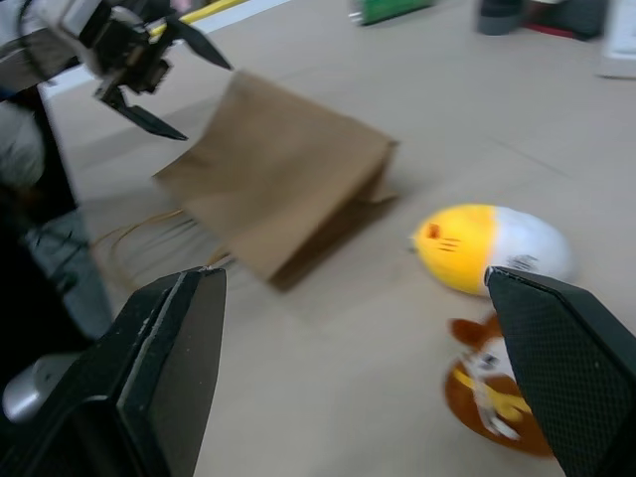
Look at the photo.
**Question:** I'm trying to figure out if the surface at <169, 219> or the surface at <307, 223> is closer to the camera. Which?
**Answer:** surface at <307, 223>

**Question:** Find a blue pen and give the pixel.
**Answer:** no blue pen in this image

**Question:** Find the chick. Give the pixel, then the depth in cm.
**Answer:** <488, 248>, 23.3 cm

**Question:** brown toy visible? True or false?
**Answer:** true

